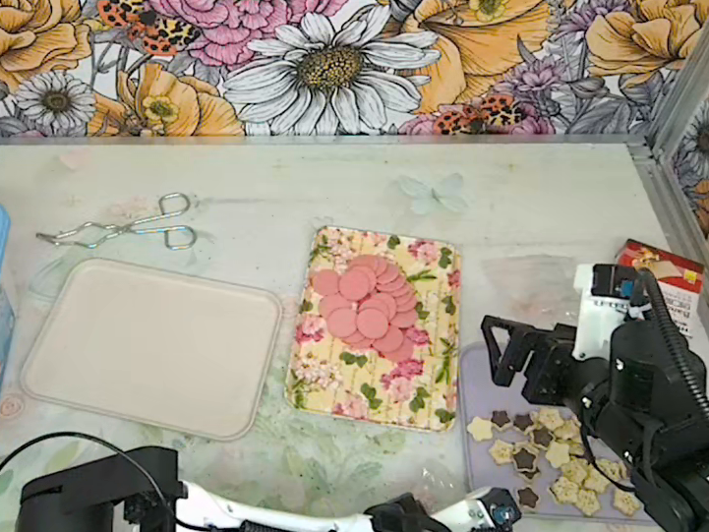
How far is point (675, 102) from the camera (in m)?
1.201
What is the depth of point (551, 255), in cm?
109.4
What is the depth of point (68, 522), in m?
0.484
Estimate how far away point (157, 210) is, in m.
1.147
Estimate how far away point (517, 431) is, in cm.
91.0
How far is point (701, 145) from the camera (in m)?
1.188
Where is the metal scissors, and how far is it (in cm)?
(171, 207), 115.6 cm
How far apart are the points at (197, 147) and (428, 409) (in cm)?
59.3
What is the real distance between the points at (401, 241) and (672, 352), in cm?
53.5
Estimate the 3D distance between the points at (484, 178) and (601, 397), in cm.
58.8
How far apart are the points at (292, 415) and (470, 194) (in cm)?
46.3
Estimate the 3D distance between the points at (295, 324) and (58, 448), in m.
0.337
